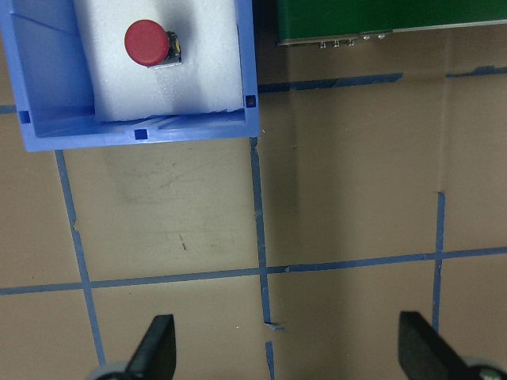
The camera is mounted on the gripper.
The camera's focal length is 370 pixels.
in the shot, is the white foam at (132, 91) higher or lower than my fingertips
higher
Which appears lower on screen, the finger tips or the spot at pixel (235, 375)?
the spot at pixel (235, 375)
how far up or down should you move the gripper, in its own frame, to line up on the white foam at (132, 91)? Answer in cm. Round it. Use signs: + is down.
-14
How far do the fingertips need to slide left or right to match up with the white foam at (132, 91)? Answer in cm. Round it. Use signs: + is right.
-15
